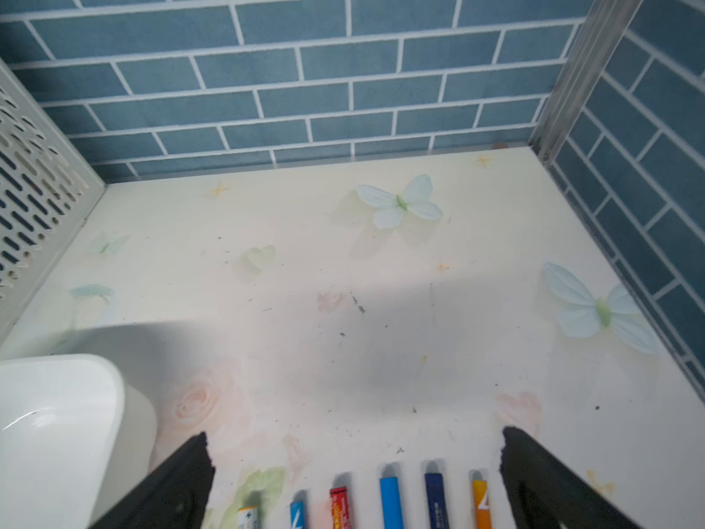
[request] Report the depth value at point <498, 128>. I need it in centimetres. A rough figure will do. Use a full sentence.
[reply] Relative to the camera, point <498, 128> sits at a depth of 47 cm.
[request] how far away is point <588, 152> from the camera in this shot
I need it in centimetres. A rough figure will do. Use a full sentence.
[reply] The distance between the lens and point <588, 152> is 42 cm.
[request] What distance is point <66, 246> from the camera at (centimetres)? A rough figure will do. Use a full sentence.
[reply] Looking through the camera, point <66, 246> is about 36 cm away.
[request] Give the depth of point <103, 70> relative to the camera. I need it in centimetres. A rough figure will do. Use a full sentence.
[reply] Looking through the camera, point <103, 70> is about 35 cm away.
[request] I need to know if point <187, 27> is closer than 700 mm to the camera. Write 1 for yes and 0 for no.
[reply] 1
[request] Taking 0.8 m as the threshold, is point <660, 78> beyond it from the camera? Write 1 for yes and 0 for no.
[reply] 0
